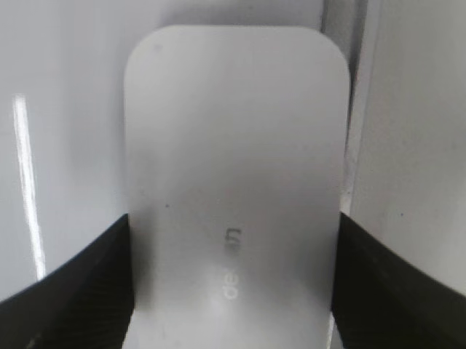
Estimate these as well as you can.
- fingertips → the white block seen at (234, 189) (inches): 1.2
